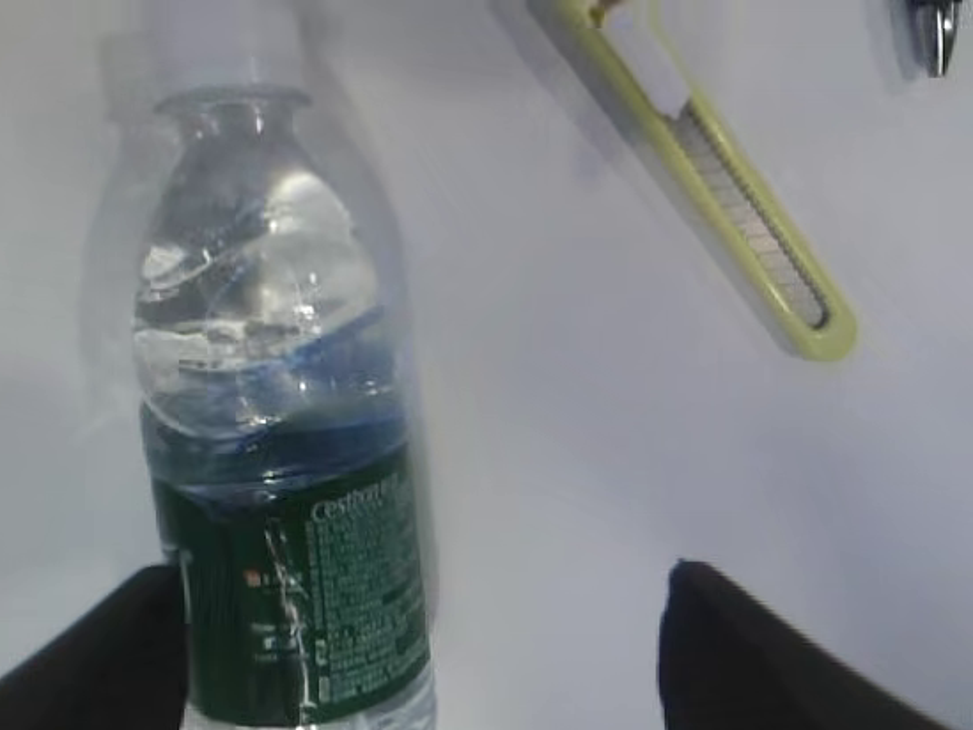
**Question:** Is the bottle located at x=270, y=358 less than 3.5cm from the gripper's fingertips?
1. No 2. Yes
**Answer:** 1

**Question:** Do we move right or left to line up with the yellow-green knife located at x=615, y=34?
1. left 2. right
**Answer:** 2

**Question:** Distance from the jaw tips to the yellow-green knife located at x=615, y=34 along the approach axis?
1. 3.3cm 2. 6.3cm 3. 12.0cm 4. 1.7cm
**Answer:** 3

